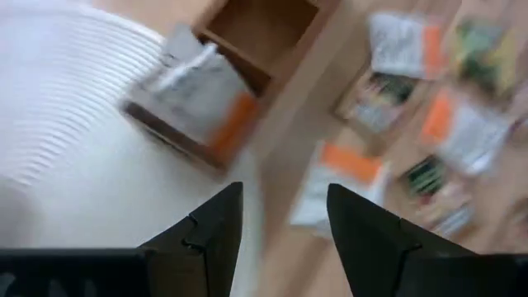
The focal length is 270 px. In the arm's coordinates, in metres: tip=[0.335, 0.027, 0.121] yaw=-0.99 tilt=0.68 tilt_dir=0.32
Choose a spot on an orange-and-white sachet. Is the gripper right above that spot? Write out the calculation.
Orange-and-white sachet: pixel (199, 95)
Going straight down, the gripper lands at: (249, 216)
Gap right in the image ≈ -0.044 m
Gap up in the image ≈ 0.072 m
Image right, in the arm's axes = (cos(yaw), sin(yaw)) = (cos(-0.99), sin(-0.99)) = (0.549, -0.836)
Image up, in the arm's axes = (-sin(yaw), cos(yaw)) = (0.836, 0.549)
Move = gap right * image right + gap up * image up = -0.044 * (0.549, -0.836) + 0.072 * (0.836, 0.549) = (0.036, 0.076) m
New position = tip + move = (0.335, 0.027) + (0.036, 0.076) = (0.371, 0.103) m
Length of the move = sqrt(0.036^2 + 0.076^2) = 0.084 m
Lined up (within 0.02 m)? 0.084 >= 0.02, so no
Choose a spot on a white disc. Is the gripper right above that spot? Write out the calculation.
White disc: pixel (67, 148)
Going straight down, the gripper lands at: (249, 216)
Gap right in the image ≈ -0.143 m
Gap up in the image ≈ 0.048 m
Image right, in the arm's axes = (cos(yaw), sin(yaw)) = (cos(-0.99), sin(-0.99)) = (0.549, -0.836)
Image up, in the arm's axes = (-sin(yaw), cos(yaw)) = (0.836, 0.549)
Move = gap right * image right + gap up * image up = -0.143 * (0.549, -0.836) + 0.048 * (0.836, 0.549) = (-0.038, 0.146) m
New position = tip + move = (0.335, 0.027) + (-0.038, 0.146) = (0.297, 0.173) m
Length of the move = sqrt((-0.038)^2 + 0.146^2) = 0.151 m
Lined up (within 0.02 m)? 0.151 >= 0.02, so no
